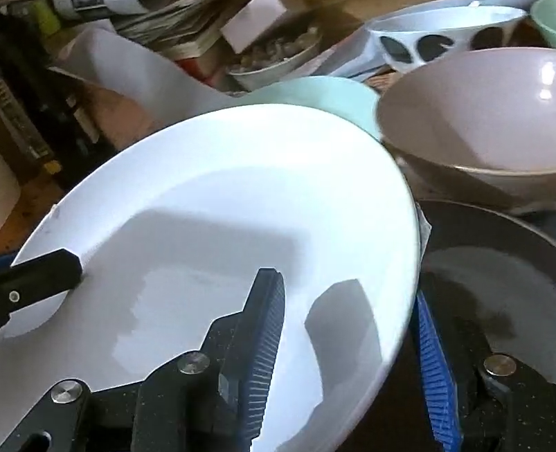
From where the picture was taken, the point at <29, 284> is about 16.5 centimeters away.
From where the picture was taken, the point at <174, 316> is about 16.1 centimeters away.
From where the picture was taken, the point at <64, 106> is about 36.7 centimeters away.
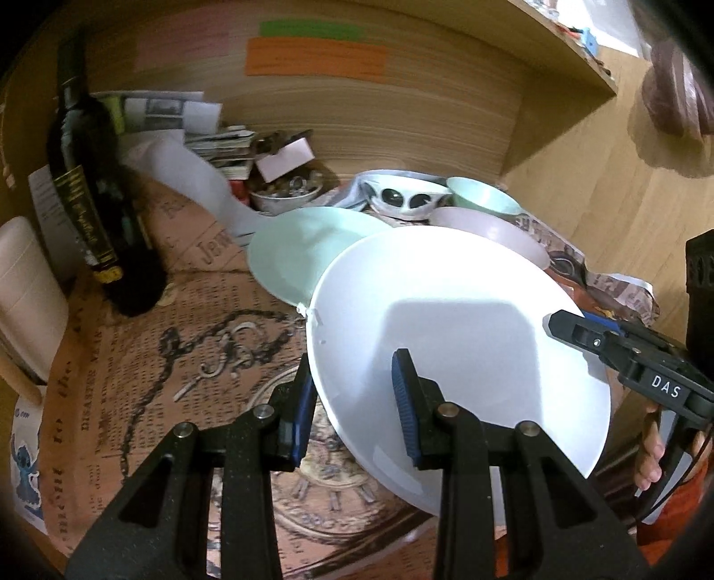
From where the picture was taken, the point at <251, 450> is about 6.1 centimeters away.
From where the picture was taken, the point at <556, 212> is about 38.2 centimeters away.
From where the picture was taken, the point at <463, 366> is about 14.7 centimeters away.
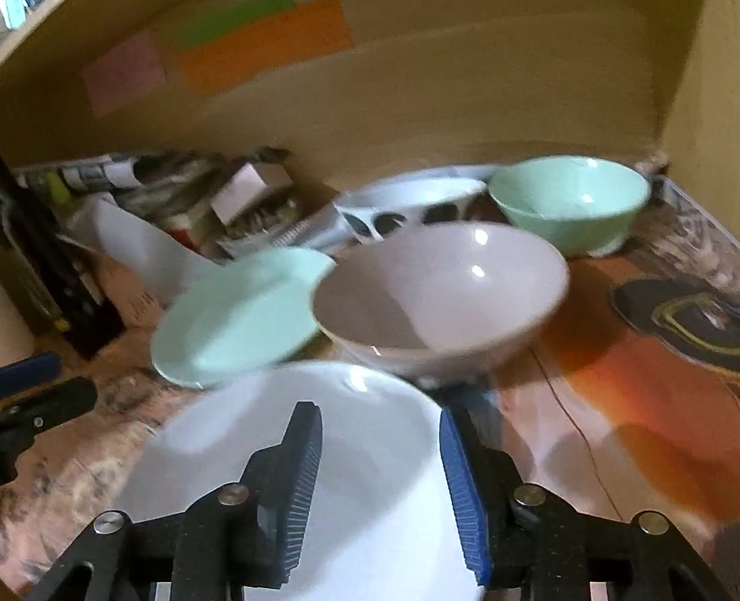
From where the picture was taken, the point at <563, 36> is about 32.5 centimeters away.
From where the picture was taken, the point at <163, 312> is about 37.6 centimeters away.
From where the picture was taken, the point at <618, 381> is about 19.5 centimeters away.
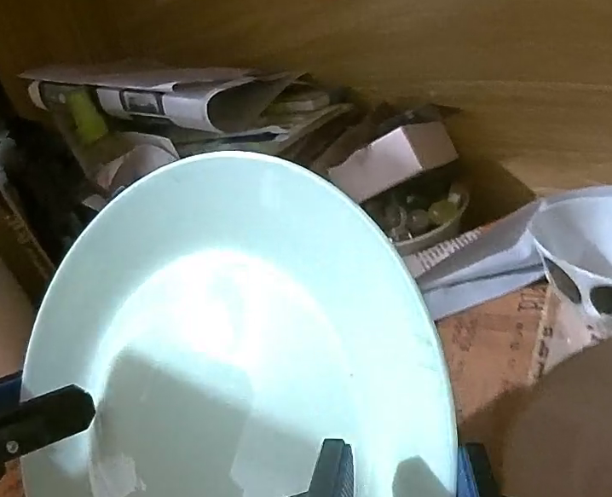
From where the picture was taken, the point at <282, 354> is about 15.3 centimeters away.
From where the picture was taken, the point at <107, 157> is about 37.1 centimeters away.
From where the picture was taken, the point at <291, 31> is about 40.8 centimeters away.
